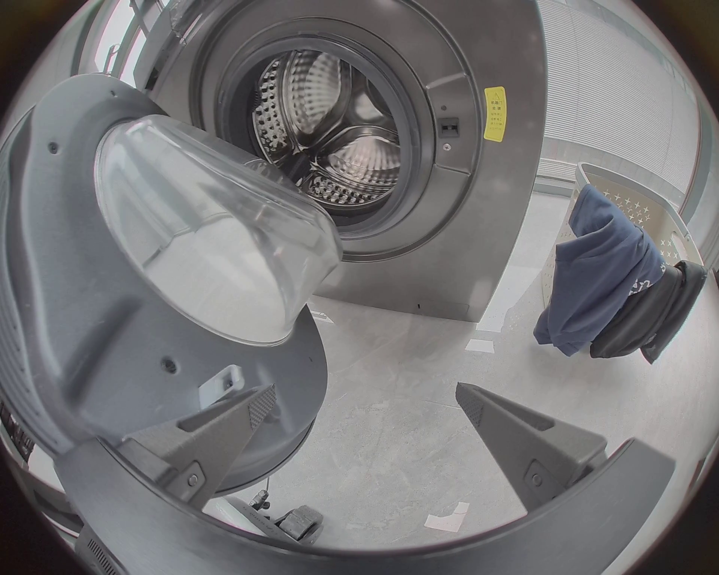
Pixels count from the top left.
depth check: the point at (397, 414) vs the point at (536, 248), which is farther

the point at (536, 248)

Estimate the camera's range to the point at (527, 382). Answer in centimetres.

35.5 centimeters

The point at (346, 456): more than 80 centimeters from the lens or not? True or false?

false

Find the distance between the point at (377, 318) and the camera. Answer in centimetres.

59.3 centimeters

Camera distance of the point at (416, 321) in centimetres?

54.8 centimeters

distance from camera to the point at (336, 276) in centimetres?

51.3 centimeters

